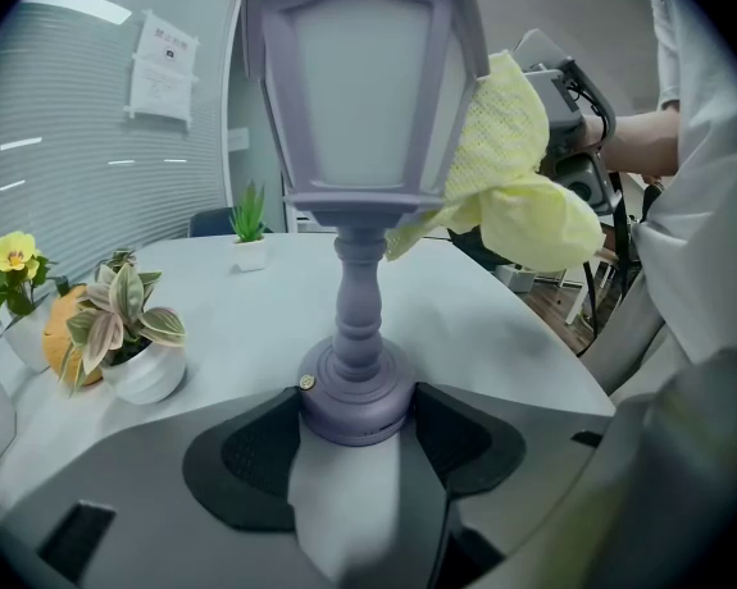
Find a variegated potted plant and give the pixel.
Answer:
(130, 333)

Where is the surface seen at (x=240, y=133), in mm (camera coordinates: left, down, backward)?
(1185, -1515, -1262)

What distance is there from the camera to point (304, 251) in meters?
0.353

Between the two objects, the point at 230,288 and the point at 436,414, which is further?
the point at 230,288

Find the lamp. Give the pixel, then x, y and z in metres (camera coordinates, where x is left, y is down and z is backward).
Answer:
(355, 153), at (0.003, -0.031, -0.036)

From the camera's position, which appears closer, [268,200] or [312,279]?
[312,279]

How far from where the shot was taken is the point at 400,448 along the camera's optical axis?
3.39 inches

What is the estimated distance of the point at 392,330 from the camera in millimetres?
173

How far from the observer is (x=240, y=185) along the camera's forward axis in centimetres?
149.6

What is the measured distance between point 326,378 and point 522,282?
2.394 metres

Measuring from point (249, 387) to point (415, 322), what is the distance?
151 millimetres

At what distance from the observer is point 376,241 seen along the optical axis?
5.9 cm

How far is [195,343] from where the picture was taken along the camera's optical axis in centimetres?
13.1

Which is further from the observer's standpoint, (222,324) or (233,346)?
(222,324)

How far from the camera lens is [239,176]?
1.454 m

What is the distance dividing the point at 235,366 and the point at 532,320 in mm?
308

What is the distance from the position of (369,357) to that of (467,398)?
0.161ft

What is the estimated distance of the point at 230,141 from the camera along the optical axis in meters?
1.263

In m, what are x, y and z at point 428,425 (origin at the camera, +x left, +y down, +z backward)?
(-0.028, 0.060, -0.077)
